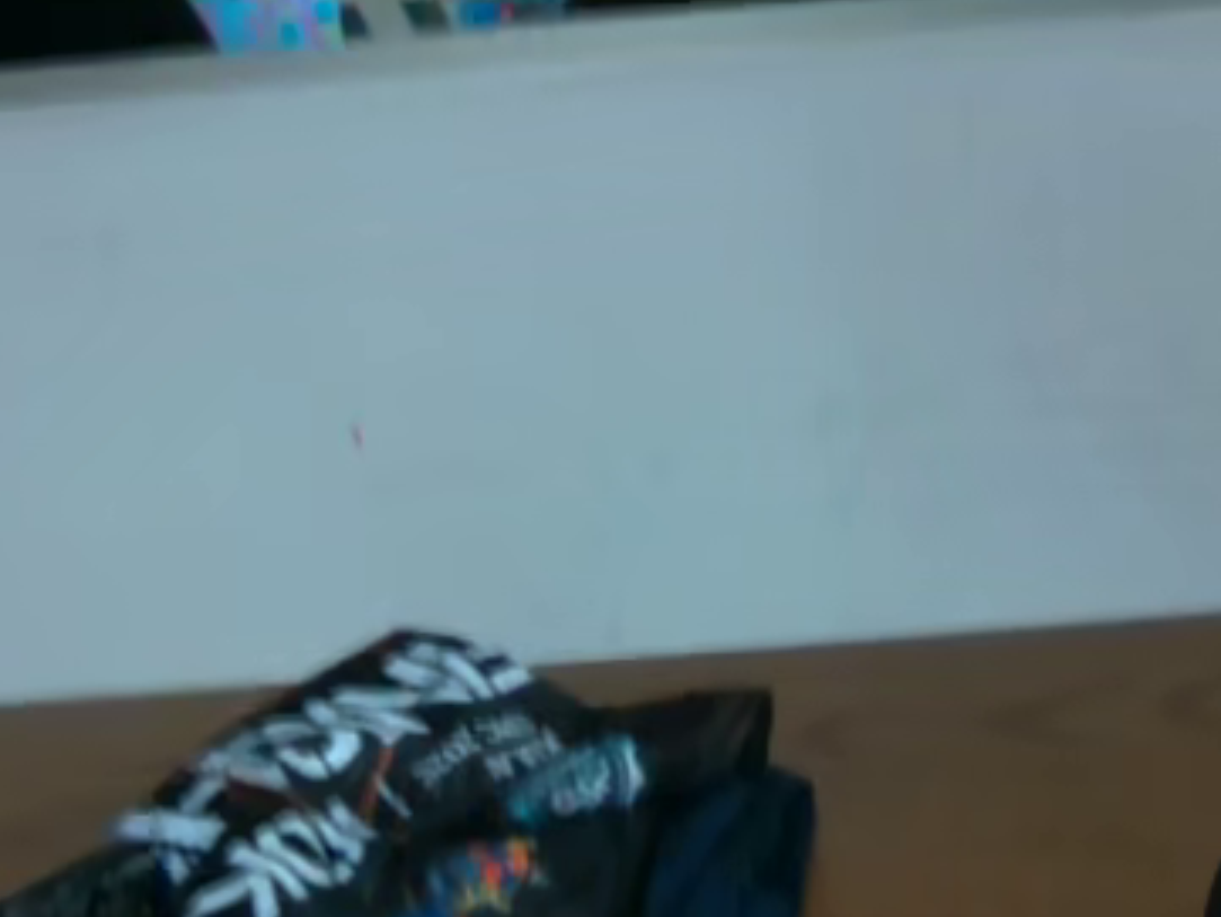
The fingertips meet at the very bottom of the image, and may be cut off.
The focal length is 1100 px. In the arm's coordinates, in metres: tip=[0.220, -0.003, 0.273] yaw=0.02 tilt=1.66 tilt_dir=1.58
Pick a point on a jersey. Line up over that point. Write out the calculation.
Jersey: pixel (458, 881)
Where the gripper would land: below the image
Error right in the image ≈ -0.090 m
Error up in the image ≈ 0.227 m
Image right, in the arm's axes = (cos(yaw), sin(yaw)) = (cos(0.02), sin(0.02)) = (1.000, 0.020)
Image up, in the arm's axes = (-sin(yaw), cos(yaw)) = (-0.020, 1.000)
Move = error right × image right + error up × image up = -0.090 × (1.000, 0.020) + 0.227 × (-0.020, 1.000) = (-0.095, 0.225) m
Goal = tip + move = (0.220, -0.003) + (-0.095, 0.225) = (0.125, 0.222) m
Length of the move = √((-0.095)² + 0.225²) = 0.244 m
Lined up before moving (within 0.02 m)? 0.244 ≥ 0.02, so no
